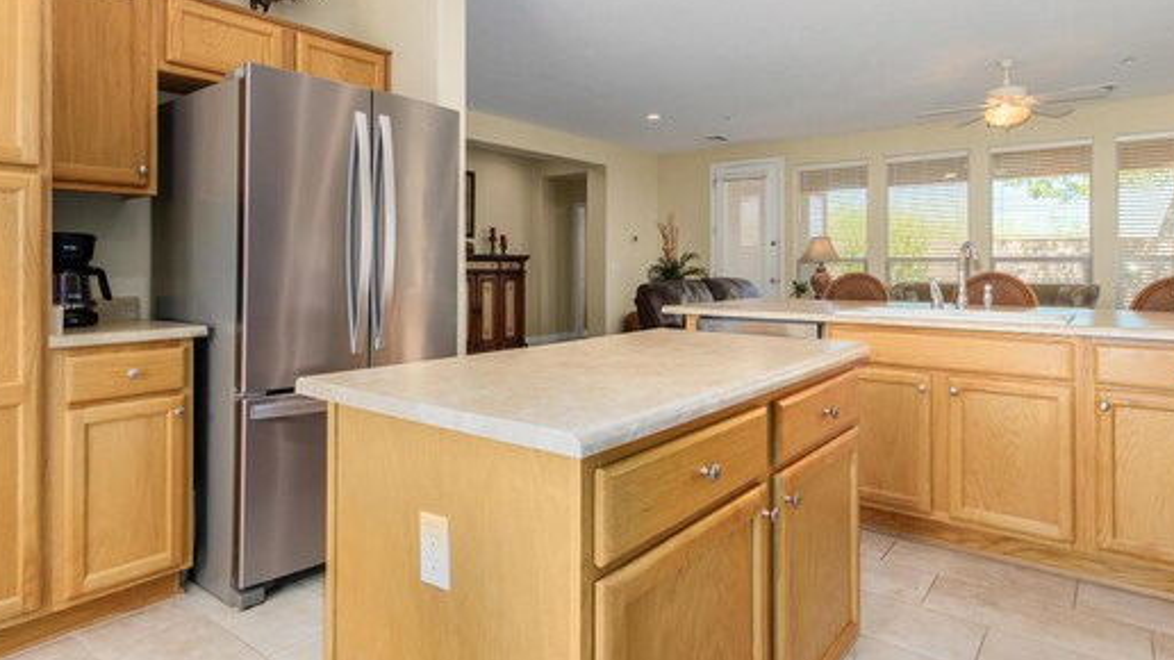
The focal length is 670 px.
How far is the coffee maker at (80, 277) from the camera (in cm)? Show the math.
Edges: (80, 232), (82, 328)
Actual span ≈ 31.0 cm
Span in pixels = √((82 - 80)² + (328 - 232)²) = 96 px
Distance = focal length × actual span / span in pixels = 670 × 31.0 / 96 = 216.4 cm
